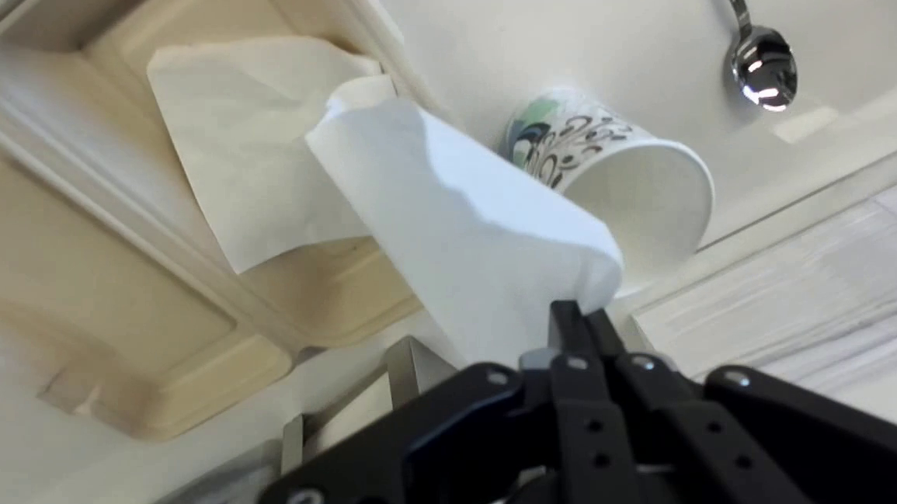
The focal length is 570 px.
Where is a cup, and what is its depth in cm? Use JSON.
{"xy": [630, 175], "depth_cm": 26.7}
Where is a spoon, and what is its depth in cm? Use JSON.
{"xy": [764, 67], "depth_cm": 33.8}
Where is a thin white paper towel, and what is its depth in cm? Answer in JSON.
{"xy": [243, 90], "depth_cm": 29.6}
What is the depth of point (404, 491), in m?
0.093
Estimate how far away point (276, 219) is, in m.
0.342
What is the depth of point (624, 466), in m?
0.087
